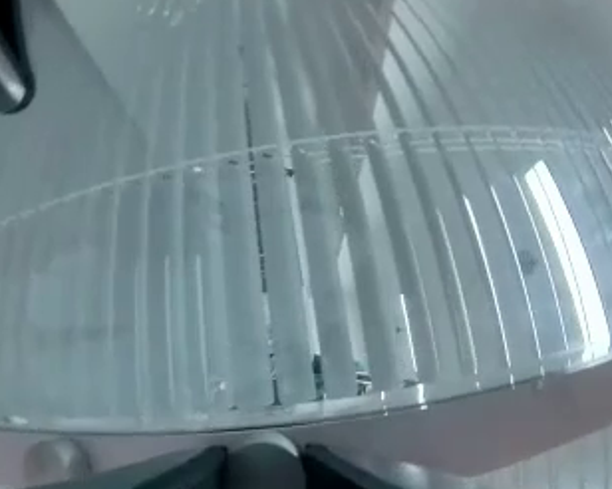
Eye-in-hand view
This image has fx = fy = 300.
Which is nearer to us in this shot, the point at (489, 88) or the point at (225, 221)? The point at (225, 221).
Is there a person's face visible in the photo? No, there isn't.
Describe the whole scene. A clear, ribbed surface with a curved front edge fills most of the view, with long ridges running across it and bright reflections on the right. Dark marks show along some of the grooves and near the front edge. Dark and grey parts, probably belonging to the gripper, poke in at the bottom and the upper left.
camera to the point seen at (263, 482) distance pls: 91 millimetres.
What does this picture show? It shows a close-up of a shiny, transparent ribbed surface with a curved edge and some dark marks in its grooves.
